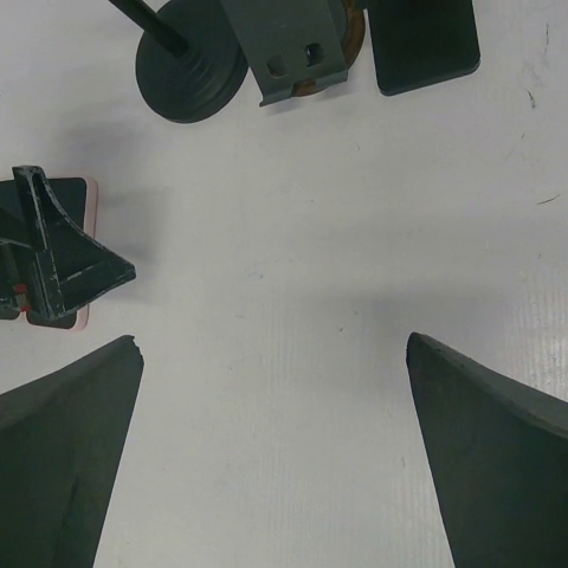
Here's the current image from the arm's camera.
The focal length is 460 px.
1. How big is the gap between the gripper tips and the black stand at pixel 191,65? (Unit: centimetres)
32.0
